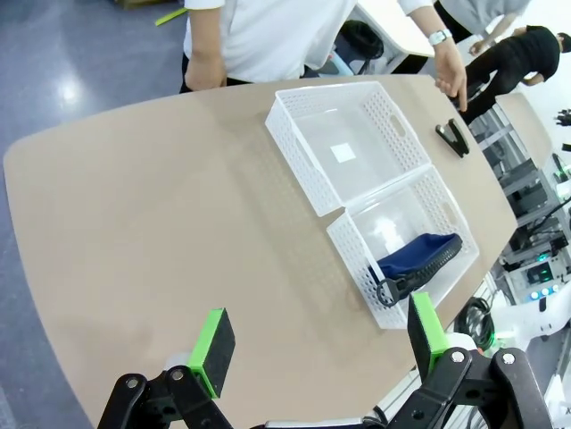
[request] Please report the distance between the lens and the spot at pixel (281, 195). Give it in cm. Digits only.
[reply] 51.4
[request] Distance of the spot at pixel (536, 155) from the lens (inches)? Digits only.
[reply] 70.9
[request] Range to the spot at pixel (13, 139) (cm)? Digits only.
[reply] 108.9
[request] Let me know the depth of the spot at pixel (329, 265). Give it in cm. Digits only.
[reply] 50.6
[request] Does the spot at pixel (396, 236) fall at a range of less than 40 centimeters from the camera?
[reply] no
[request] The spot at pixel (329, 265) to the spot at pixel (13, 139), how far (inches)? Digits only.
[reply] 60.2
